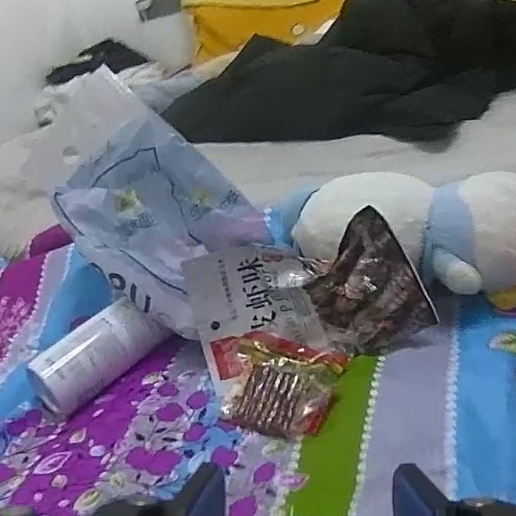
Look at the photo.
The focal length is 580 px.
Drawing a vertical divider line midway between the white-and-blue plush toy at (442, 229) and the white cylinder can at (98, 359), which side of it is the white cylinder can at (98, 359) on, right or left? Answer in JSON.
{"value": "left"}
If the white cylinder can at (98, 359) stays put and the small red-and-gold packet at (279, 388) is nudged sideways toward it, is the small red-and-gold packet at (279, 388) nudged right or left? Answer in JSON.
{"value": "left"}
Moving your eyes downward from the top of the picture, which do you hit first: the white-and-blue plush toy at (442, 229) or the white cylinder can at (98, 359)? Answer in JSON.
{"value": "the white-and-blue plush toy"}
To drag a selection box from the center of the white cylinder can at (98, 359) to the center of the white-and-blue plush toy at (442, 229) in top-origin pixel coordinates, would the y displacement be negative or positive? Answer in JSON.
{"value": "negative"}
The big pale-blue bag at (142, 205) lands on which side, right or left, if the image is flipped side-to-side? Answer in JSON.
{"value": "right"}
One person says the white-and-blue plush toy at (442, 229) is left of the small red-and-gold packet at (279, 388) in the camera view; another says right. Which word did the mistaken person use: left or right? Answer in JSON.
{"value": "left"}
